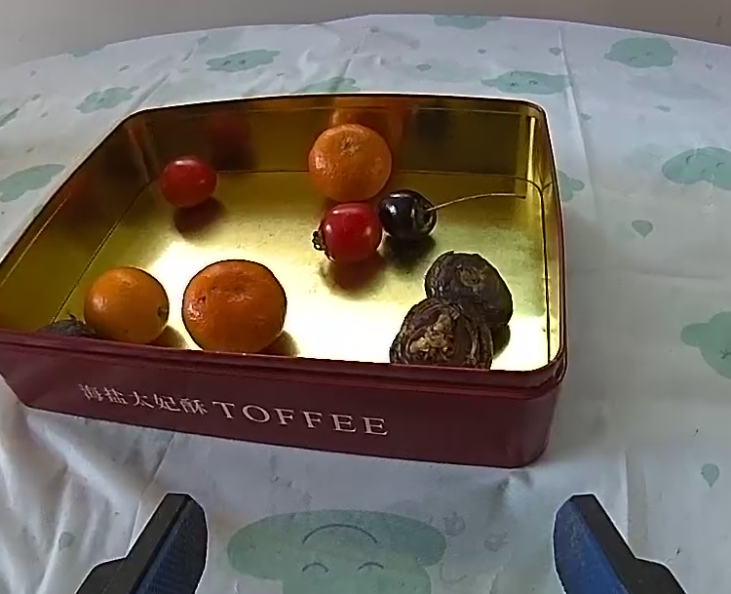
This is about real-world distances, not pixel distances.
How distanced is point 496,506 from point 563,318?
0.07 meters

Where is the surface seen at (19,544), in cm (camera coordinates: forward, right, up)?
(19.2, -13.7, -9.4)

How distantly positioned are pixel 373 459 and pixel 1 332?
0.16 meters

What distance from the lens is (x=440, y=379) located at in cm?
17.4

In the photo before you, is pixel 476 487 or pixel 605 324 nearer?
pixel 476 487

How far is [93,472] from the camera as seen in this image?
8.44 inches

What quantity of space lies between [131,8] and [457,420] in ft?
2.46

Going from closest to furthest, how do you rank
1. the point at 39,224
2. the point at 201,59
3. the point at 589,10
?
the point at 39,224 → the point at 201,59 → the point at 589,10

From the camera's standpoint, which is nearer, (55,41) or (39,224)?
(39,224)

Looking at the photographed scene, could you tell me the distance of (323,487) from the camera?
202mm

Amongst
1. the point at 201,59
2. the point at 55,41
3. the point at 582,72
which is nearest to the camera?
the point at 582,72

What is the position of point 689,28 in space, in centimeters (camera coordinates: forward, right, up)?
(55.4, 35.8, 30.9)

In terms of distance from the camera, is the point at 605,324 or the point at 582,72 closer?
the point at 605,324

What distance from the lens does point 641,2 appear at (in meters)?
0.55

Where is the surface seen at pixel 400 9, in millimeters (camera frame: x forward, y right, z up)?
(634, 38, 332)

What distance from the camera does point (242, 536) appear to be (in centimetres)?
19.1

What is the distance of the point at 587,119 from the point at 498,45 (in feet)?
0.46

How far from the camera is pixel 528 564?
0.569 feet

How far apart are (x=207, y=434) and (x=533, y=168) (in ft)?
0.69

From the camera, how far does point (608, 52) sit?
0.45 metres

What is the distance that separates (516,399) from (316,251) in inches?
5.88

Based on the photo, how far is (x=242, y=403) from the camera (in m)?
0.20

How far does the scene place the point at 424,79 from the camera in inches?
16.93
